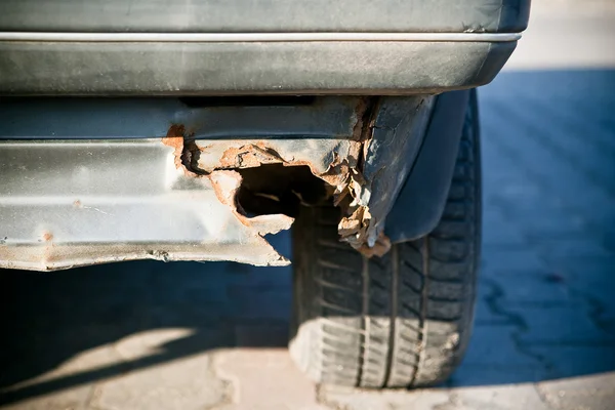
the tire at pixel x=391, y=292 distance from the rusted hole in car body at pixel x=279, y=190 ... 20 centimetres
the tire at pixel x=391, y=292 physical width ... 21 centimetres
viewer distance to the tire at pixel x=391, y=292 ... 107 centimetres
